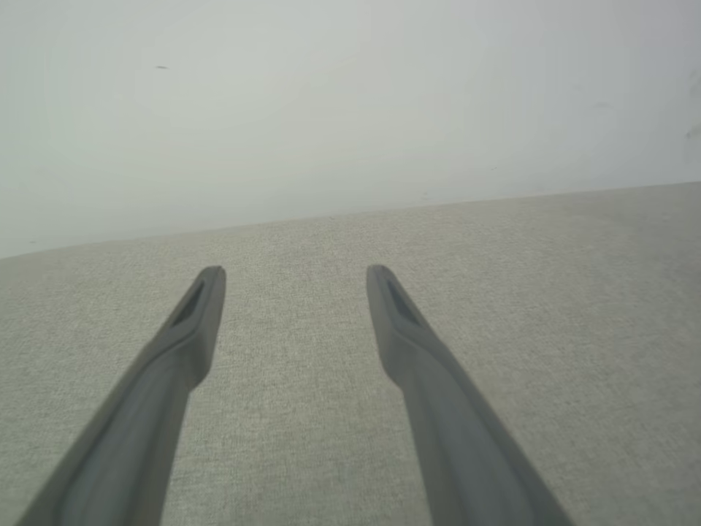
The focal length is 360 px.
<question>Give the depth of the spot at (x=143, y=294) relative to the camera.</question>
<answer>28.2 cm.</answer>
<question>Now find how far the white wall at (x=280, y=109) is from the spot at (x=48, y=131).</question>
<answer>32.9 cm.</answer>
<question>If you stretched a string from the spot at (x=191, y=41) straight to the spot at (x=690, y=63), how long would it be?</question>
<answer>74.2 cm.</answer>
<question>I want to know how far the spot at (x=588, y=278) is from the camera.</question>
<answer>29.4 cm.</answer>
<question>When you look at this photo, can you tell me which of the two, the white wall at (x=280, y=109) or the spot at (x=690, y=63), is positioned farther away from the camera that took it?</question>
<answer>The spot at (x=690, y=63).</answer>
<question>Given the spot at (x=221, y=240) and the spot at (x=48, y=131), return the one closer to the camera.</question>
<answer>The spot at (x=221, y=240).</answer>
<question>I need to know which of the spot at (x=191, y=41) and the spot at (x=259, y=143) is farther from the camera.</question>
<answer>The spot at (x=259, y=143).</answer>
